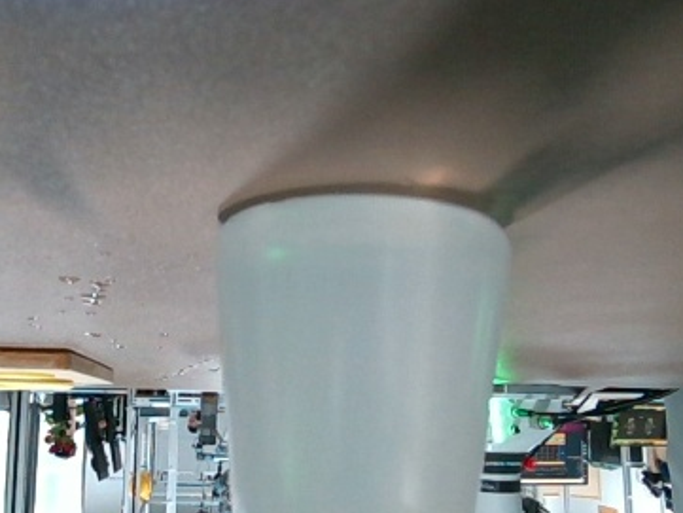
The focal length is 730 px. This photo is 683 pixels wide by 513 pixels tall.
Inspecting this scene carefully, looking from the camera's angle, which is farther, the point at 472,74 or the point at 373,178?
the point at 373,178

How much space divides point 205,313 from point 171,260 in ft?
0.43

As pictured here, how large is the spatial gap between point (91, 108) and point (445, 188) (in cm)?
7.5

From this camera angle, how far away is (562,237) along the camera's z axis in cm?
19.9

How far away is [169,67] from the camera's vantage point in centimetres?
9.7

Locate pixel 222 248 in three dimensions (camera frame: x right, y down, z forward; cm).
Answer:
(-3.0, -0.2, 17.8)

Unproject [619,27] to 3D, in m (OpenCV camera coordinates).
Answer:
(0.033, -0.027, 0.091)

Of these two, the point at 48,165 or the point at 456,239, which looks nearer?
the point at 48,165

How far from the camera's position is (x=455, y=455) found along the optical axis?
0.544 feet

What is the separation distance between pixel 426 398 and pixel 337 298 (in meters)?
0.03

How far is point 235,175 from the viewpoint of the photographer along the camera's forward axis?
0.471ft

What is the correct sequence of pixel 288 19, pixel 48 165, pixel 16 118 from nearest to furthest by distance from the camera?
pixel 288 19 → pixel 16 118 → pixel 48 165

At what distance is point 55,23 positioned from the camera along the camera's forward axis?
0.277ft

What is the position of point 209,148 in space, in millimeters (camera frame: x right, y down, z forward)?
(-24, -19, 129)

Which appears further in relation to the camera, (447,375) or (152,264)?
(152,264)

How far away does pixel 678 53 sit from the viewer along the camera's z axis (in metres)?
0.10

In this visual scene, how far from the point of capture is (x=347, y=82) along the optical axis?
103 mm

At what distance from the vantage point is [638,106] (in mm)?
115

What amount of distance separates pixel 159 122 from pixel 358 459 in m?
0.08

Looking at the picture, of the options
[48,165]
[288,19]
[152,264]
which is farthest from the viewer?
[152,264]

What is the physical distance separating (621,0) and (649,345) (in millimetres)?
477

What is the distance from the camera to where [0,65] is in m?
0.09

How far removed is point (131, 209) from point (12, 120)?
55 millimetres
